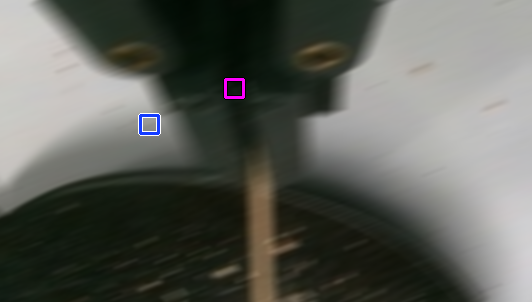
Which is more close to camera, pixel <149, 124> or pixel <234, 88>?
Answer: pixel <234, 88>
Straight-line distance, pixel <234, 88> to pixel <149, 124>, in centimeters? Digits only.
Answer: 9.7
